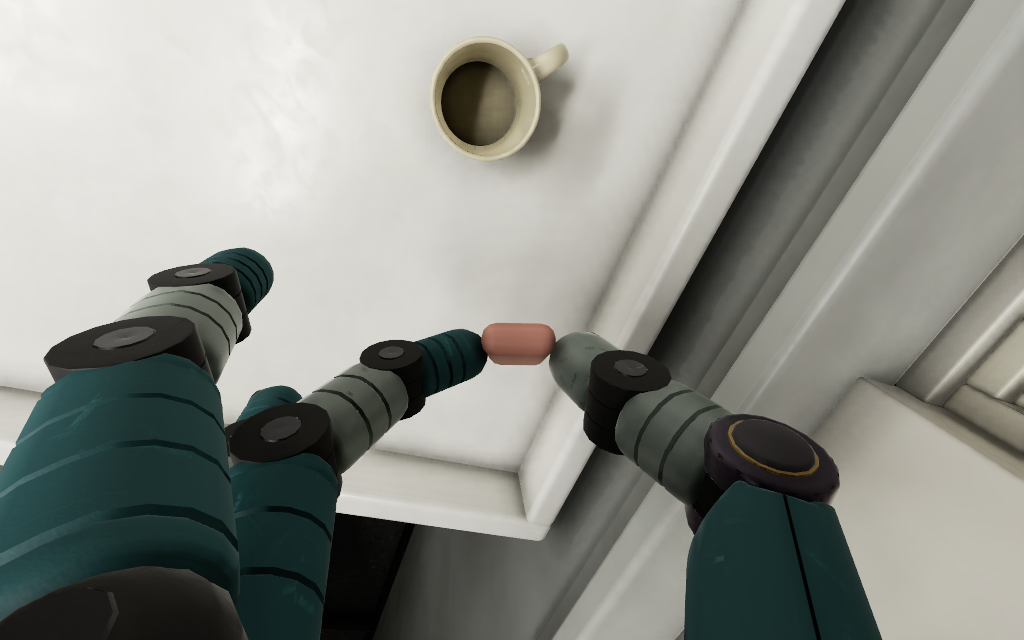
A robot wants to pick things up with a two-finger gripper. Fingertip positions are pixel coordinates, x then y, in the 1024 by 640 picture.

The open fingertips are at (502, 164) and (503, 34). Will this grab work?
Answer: Yes

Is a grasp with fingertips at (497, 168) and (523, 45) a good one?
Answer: Yes

